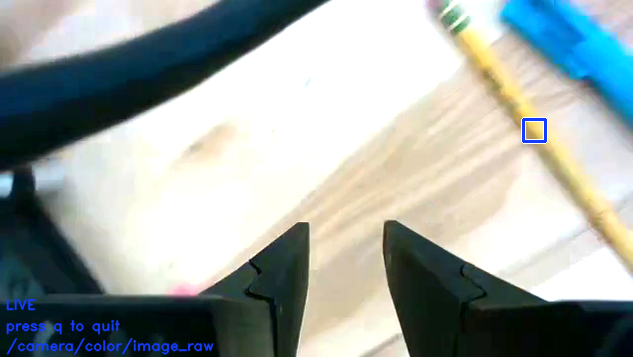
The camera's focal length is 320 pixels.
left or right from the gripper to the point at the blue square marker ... right
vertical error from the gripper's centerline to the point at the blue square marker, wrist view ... 28mm up
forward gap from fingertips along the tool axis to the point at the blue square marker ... 45mm
